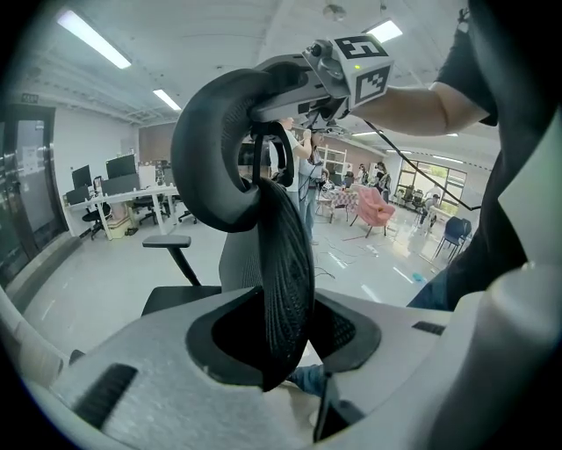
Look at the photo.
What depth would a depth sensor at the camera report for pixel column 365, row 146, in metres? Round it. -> The camera is 4.6 m from pixel column 365, row 146.
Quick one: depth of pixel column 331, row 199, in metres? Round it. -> The camera is 2.6 m from pixel column 331, row 199.
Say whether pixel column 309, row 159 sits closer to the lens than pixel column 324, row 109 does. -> No.
